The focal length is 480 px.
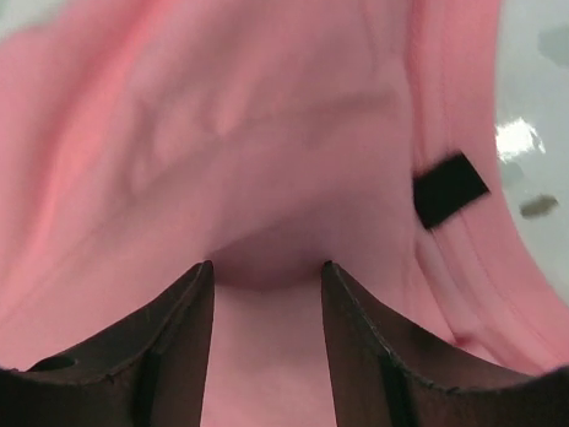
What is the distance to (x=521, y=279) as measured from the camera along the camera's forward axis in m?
0.15

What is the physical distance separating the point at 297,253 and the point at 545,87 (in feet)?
0.27

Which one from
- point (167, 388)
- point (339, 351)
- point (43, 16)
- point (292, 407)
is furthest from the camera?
point (292, 407)

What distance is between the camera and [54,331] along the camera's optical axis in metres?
0.17

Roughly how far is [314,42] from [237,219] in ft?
0.18

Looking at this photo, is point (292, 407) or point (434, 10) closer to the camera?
point (434, 10)

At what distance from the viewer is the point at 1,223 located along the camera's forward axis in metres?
0.16

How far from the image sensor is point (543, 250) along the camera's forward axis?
150 mm

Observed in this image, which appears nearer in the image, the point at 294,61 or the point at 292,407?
the point at 294,61

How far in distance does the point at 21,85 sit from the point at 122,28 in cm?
3.5

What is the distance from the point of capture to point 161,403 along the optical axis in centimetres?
7.9

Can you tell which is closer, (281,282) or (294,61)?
(294,61)

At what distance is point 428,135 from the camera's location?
14.0 centimetres

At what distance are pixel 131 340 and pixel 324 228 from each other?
0.07 metres

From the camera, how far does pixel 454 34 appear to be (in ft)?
0.43

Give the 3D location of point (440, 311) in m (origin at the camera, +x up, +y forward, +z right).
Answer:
(-0.032, 0.160, 0.052)

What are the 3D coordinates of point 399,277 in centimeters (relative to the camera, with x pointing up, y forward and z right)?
(-2.0, 15.1, 3.6)

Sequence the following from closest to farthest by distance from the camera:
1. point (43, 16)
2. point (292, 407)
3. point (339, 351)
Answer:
point (339, 351)
point (43, 16)
point (292, 407)

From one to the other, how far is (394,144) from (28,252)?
0.12m

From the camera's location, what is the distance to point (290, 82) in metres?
0.13

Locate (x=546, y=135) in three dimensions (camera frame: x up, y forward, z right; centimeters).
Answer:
(2.2, 13.8, 7.4)

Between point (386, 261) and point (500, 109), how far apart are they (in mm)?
54

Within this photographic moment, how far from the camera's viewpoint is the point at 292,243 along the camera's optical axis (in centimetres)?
14.8
